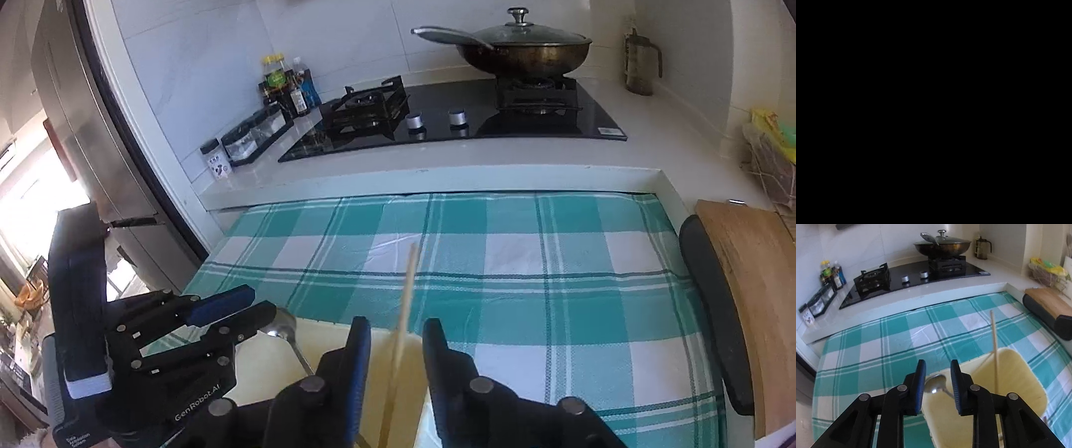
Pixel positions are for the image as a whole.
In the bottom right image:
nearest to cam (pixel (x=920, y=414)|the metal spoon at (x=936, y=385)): the metal spoon at (x=936, y=385)
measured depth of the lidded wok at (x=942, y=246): 47 centimetres
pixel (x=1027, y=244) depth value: 43 centimetres
